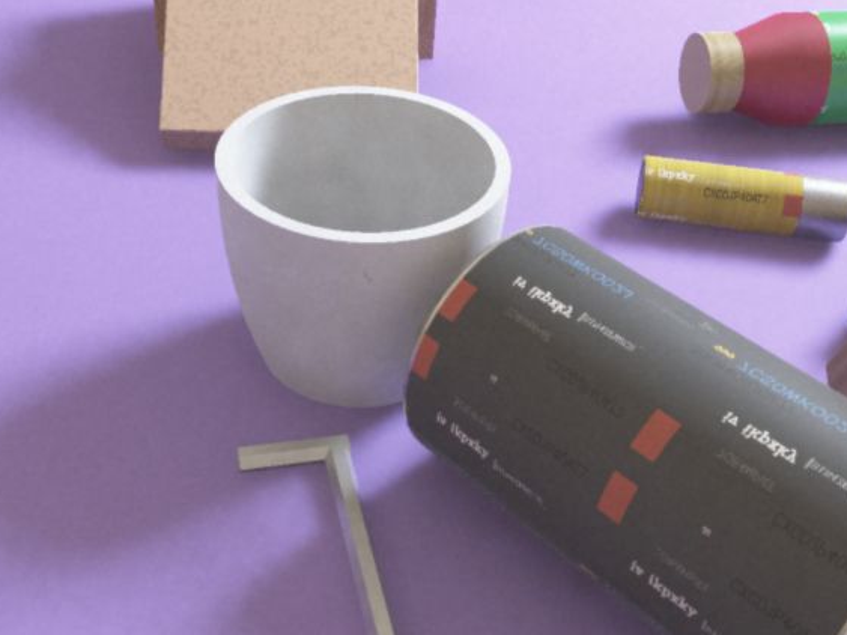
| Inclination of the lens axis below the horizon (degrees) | 39° |
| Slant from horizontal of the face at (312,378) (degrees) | 74° |
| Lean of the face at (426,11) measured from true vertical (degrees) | 0° |
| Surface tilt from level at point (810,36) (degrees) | 29° |
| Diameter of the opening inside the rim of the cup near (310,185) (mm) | 70 millimetres |
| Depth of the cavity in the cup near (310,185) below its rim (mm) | 61 millimetres |
